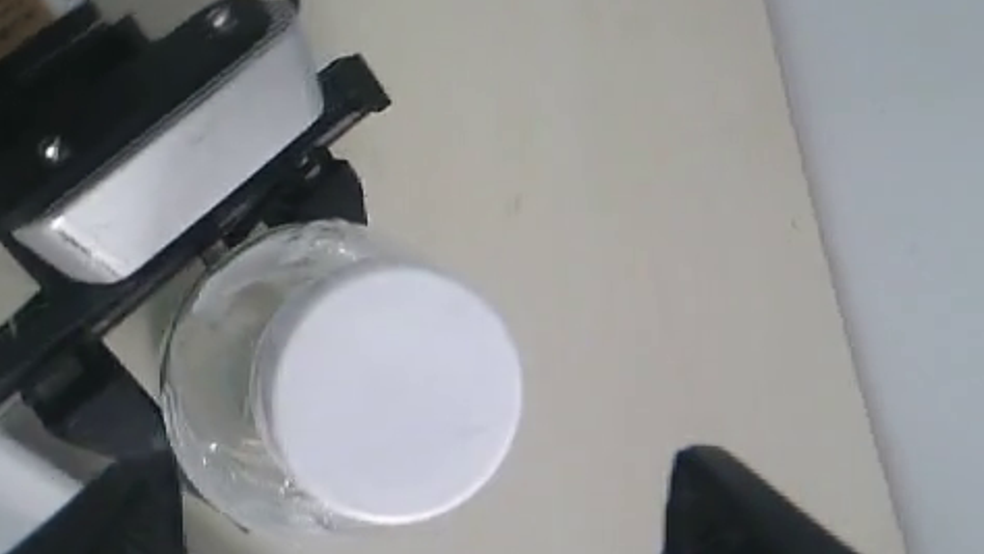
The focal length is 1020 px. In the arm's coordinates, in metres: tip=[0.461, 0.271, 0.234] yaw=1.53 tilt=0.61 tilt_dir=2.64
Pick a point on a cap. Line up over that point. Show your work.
Cap: at (385, 372)
Where the gripper would land: (354, 507)
Offset right in the image ≈ 0.004 m
Offset up in the image ≈ 0.020 m
Image right, in the arm's axes = (cos(yaw), sin(yaw)) = (cos(1.53), sin(1.53)) = (0.041, 0.999)
Image up, in the arm's axes = (-sin(yaw), cos(yaw)) = (-0.999, 0.041)
Move = offset right × image right + offset up × image up = 0.004 × (0.041, 0.999) + 0.020 × (-0.999, 0.041) = (-0.020, 0.005) m
Target = tip + move = (0.461, 0.271) + (-0.020, 0.005) = (0.441, 0.276) m
Length of the move = √((-0.020)² + 0.005²) = 0.021 m
Lined up before the move (within 0.02 m)? 0.021 ≥ 0.02, so no
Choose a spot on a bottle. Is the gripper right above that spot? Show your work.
Bottle: at (343, 384)
Where the gripper would land: (354, 507)
Offset right in the image ≈ -0.003 m
Offset up in the image ≈ 0.018 m
Image right, in the arm's axes = (cos(yaw), sin(yaw)) = (cos(1.53), sin(1.53)) = (0.041, 0.999)
Image up, in the arm's axes = (-sin(yaw), cos(yaw)) = (-0.999, 0.041)
Move = offset right × image right + offset up × image up = -0.003 × (0.041, 0.999) + 0.018 × (-0.999, 0.041) = (-0.018, -0.002) m
Target = tip + move = (0.461, 0.271) + (-0.018, -0.002) = (0.443, 0.269) m
Length of the move = √((-0.018)² + (-0.002)²) = 0.018 m
Lined up (within 0.02 m)? 0.018 < 0.02, so yes
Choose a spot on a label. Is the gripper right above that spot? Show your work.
Label: at (25, 1)
Where the gripper would land: (354, 507)
Offset right in the image ≈ -0.059 m
Offset up in the image ≈ 0.118 m
Image right, in the arm's axes = (cos(yaw), sin(yaw)) = (cos(1.53), sin(1.53)) = (0.041, 0.999)
Image up, in the arm's axes = (-sin(yaw), cos(yaw)) = (-0.999, 0.041)
Move = offset right × image right + offset up × image up = -0.059 × (0.041, 0.999) + 0.118 × (-0.999, 0.041) = (-0.120, -0.054) m
Target = tip + move = (0.461, 0.271) + (-0.120, -0.054) = (0.341, 0.217) m
Length of the move = √((-0.120)² + (-0.054)²) = 0.132 m
Lined up (within 0.02 m)? 0.132 ≥ 0.02, so no
